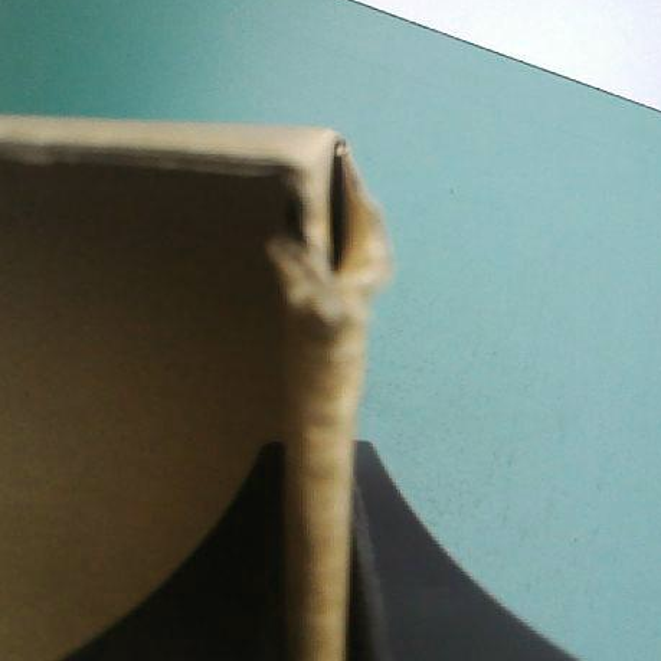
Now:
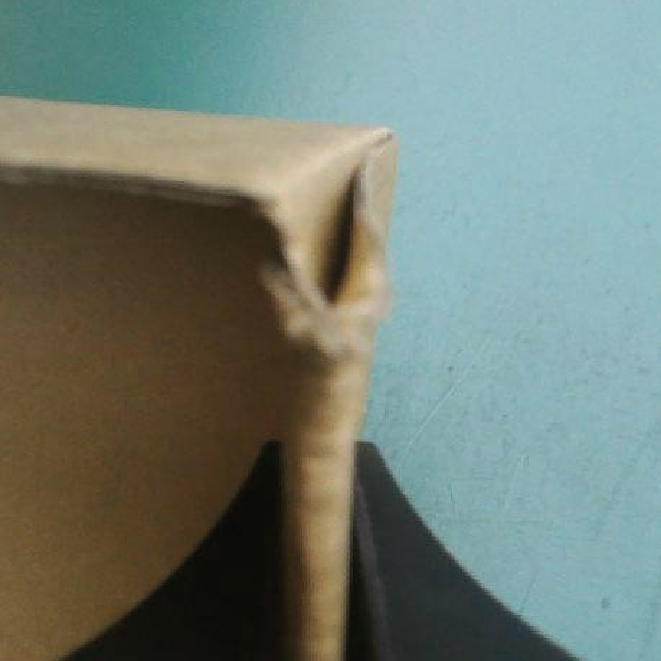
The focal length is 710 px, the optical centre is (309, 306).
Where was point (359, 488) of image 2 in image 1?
on the gripper
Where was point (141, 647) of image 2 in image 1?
on the gripper
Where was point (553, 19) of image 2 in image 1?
[285, 124]
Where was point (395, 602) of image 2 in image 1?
on the gripper
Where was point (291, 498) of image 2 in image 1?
on the gripper
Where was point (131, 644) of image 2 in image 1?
on the gripper
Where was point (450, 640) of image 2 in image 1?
on the gripper
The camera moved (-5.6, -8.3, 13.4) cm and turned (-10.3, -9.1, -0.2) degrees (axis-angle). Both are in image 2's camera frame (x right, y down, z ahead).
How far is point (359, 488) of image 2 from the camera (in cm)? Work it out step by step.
In image 1: it moves with the camera, so can't triangulate
Depth by eye ≈ 10.0 cm
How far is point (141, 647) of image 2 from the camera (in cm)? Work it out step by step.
In image 1: it moves with the camera, so can't triangulate
Depth by eye ≈ 6.4 cm
